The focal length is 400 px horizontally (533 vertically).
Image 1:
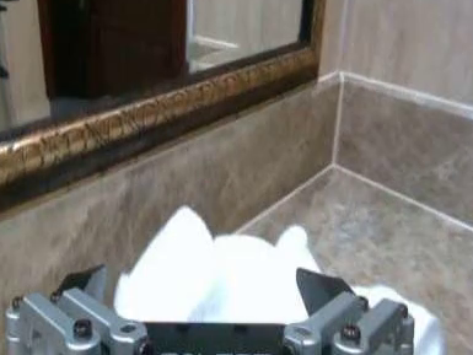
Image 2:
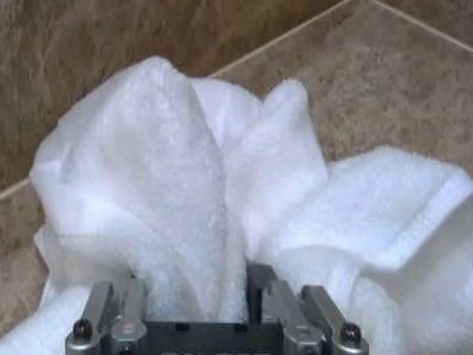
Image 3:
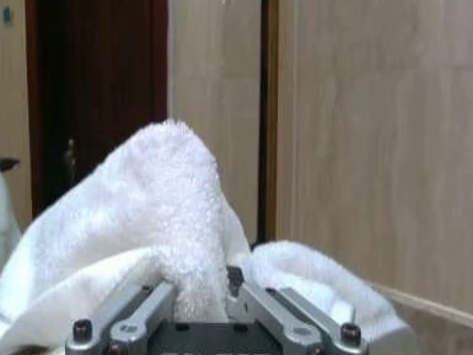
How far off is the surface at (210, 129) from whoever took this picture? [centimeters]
It's roughly 91.7 cm from the lens.
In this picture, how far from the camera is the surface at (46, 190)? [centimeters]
Somewhere near 139.4 cm.
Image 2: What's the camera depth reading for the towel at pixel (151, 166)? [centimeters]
18.3 cm.
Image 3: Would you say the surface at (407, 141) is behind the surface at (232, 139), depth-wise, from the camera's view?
No
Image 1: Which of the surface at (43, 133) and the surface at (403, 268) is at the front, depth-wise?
the surface at (43, 133)
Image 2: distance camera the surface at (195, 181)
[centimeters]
That's 18.7 cm.
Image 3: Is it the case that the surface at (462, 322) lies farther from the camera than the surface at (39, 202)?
No
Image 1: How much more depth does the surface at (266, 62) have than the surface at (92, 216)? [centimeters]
13.5 cm more distance.
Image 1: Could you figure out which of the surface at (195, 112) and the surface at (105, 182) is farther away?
I'd go with the surface at (195, 112).
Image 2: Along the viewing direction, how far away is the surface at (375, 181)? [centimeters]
It's about 21.3 cm away.
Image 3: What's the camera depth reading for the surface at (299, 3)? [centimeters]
Roughly 78.1 cm.
